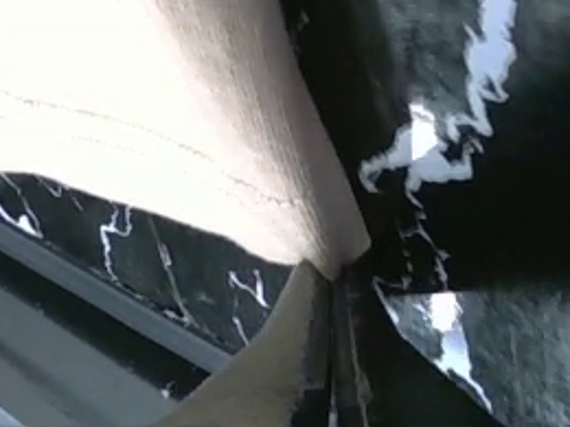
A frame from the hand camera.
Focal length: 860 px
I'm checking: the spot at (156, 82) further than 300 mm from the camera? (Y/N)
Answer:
N.
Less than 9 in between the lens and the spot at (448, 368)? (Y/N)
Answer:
Y.
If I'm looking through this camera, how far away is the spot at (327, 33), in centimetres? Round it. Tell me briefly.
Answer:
In camera coordinates, the spot at (327, 33) has a depth of 12 cm.
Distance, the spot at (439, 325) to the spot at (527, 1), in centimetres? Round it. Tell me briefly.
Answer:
Taking depth into account, the spot at (439, 325) and the spot at (527, 1) are 7 cm apart.
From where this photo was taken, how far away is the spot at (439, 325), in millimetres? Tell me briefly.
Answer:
The spot at (439, 325) sits 143 mm from the camera.
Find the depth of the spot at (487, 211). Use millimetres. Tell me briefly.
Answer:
Looking through the camera, the spot at (487, 211) is about 119 mm away.
